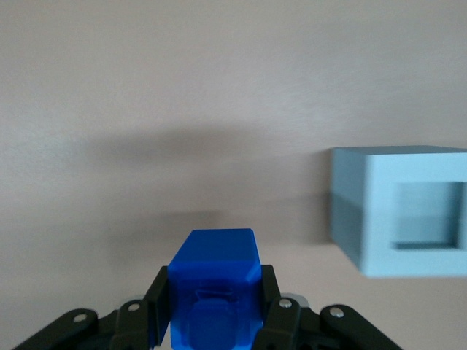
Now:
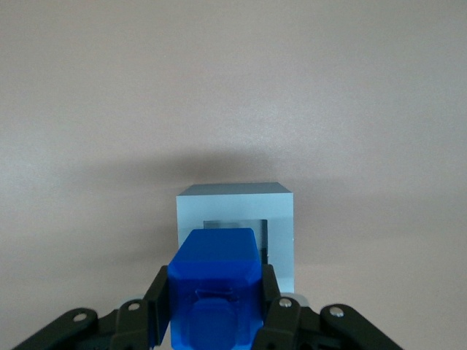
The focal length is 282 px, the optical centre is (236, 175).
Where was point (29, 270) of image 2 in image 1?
[149, 241]
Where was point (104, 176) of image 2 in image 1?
[235, 138]
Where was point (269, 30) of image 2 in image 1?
out of view
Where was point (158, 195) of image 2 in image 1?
[294, 159]
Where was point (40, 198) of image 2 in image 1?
[162, 162]
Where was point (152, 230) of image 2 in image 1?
[285, 199]
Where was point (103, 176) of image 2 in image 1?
[234, 138]
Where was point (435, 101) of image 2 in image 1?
out of view
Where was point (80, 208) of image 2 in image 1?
[206, 174]
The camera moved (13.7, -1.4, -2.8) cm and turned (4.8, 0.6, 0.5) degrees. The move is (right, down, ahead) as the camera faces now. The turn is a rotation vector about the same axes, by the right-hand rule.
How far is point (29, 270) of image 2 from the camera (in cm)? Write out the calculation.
In image 1: (149, 241)
Lens distortion: small
With the camera's turn undone = (149, 241) rotated by (-4.8, -0.6, -0.5) degrees = (144, 268)
Shift in x = 144 − 29 = 115 px
Pixels from centre = 144 − 236 = -92 px
Depth = (focal length × move right − pixels from centre × move ahead) ÷ shift = (282 × 13.7 − (-92) × (-2.8)) ÷ 115 = (3863.4 − 257.6) ÷ 115 = 3605.8 ÷ 115 = 31.4 cm
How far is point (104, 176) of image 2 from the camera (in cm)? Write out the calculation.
In image 1: (235, 138)
Lens distortion: small
With the camera's turn undone = (235, 138) rotated by (-4.8, -0.6, -0.5) degrees = (232, 162)
Shift in x = 232 − 104 = 128 px
Pixels from centre = 232 − 236 = -4 px
Depth = (focal length × move right − pixels from centre × move ahead) ÷ shift = (282 × 13.7 − (-4) × (-2.8)) ÷ 128 = (3863.4 − 11.2) ÷ 128 = 3852.2 ÷ 128 = 30.1 cm
